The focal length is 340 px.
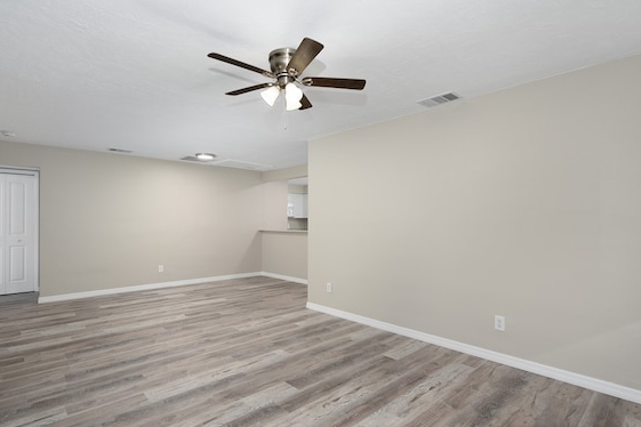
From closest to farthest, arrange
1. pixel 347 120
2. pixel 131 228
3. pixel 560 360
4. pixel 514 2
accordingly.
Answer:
pixel 514 2 → pixel 560 360 → pixel 347 120 → pixel 131 228

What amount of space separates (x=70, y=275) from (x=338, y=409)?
16.9 feet

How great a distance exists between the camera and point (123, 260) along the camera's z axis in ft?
19.2

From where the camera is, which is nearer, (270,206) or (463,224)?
(463,224)

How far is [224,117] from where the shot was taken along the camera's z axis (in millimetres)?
3845

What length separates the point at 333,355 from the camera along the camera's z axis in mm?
3215

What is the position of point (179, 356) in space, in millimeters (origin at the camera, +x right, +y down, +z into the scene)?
(-1343, 1370, 3116)

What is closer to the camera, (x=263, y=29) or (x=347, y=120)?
(x=263, y=29)

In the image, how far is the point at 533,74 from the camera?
2.88 metres

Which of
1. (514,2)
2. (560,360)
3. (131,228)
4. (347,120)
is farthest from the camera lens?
(131,228)

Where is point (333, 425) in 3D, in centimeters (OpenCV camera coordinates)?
(8, 135, 212)

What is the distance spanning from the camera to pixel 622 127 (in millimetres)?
2610

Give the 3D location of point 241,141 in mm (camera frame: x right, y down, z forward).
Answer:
(-1181, -1076, 4984)

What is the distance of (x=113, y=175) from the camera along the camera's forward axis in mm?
5788

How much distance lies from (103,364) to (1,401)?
0.72 meters

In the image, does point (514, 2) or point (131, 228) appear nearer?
point (514, 2)

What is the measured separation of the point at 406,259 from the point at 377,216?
2.08ft

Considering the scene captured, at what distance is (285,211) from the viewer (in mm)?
8010

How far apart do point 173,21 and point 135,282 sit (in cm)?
528

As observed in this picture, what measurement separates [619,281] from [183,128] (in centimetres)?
462

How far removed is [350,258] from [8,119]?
4.42m

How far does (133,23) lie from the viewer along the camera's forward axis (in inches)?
80.0

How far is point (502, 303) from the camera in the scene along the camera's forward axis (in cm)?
313
